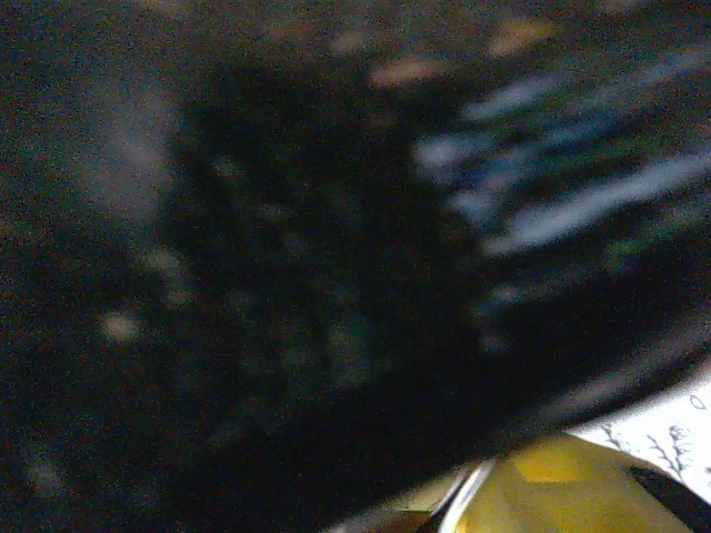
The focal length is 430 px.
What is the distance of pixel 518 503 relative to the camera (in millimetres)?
58

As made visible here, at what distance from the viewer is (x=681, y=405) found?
4.09 inches

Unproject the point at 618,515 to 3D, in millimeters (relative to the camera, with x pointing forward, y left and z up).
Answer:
(55, -33, -32)

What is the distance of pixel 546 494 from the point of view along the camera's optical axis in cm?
5.9

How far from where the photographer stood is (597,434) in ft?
0.333

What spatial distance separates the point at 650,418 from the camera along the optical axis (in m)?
0.103

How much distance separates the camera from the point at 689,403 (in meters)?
0.104

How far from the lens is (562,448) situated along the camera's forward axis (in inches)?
2.81

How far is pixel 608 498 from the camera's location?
0.189ft

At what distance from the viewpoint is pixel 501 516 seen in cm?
5.7
